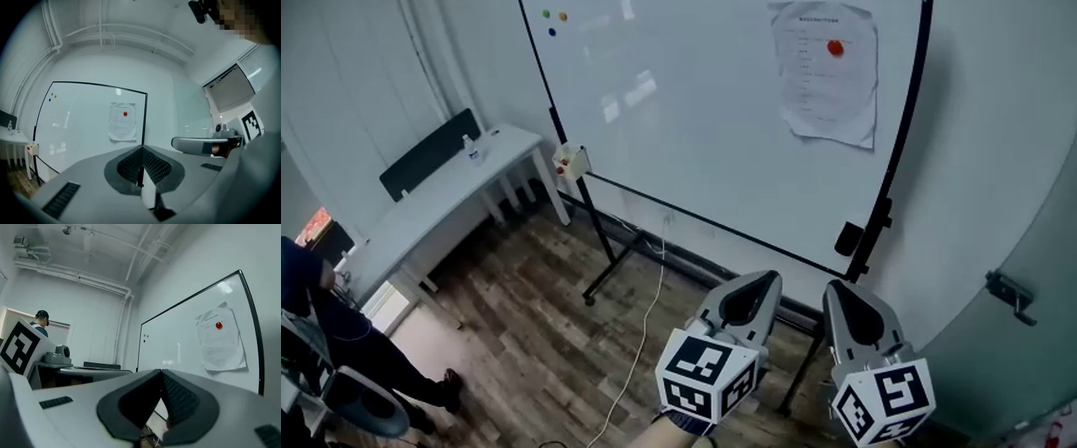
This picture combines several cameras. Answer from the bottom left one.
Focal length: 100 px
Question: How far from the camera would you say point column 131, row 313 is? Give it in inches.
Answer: I'd say 85.2in.

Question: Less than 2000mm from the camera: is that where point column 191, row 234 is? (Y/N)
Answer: Y

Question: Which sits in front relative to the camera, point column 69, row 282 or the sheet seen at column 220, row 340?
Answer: The sheet seen at column 220, row 340, by the look of it.

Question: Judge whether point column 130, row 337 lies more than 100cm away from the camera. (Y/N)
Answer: Y

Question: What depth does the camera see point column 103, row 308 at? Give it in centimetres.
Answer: 208.9cm from the camera.

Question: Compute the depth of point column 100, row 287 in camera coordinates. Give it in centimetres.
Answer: About 203.9cm.

